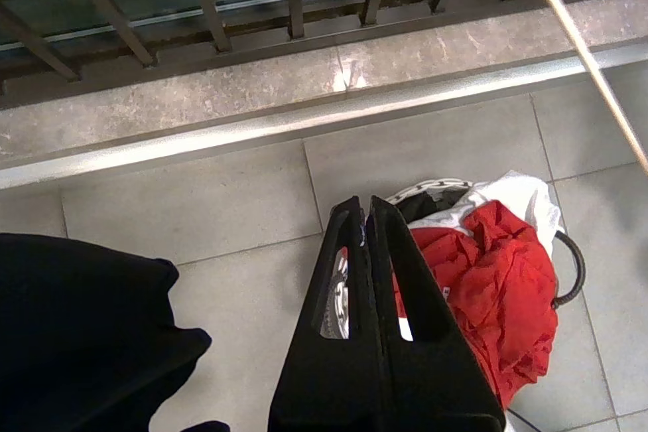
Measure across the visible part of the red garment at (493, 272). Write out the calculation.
Physical span ≈ 29.4 cm
Endpoints: (466, 217), (545, 374)
Span in pixels = √((545 - 466)² + (374 - 217)²) = 176 px
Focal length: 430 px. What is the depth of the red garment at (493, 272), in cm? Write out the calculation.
Distance = focal length · physical span / span in pixels = 430 · 29.4 / 176 = 71.8 cm
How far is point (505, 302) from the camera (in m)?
0.665
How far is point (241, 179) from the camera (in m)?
1.067
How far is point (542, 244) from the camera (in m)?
0.698
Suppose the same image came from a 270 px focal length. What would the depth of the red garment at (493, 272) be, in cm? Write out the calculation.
Distance = focal length · physical span / span in pixels = 270 · 29.4 / 176 = 45.1 cm
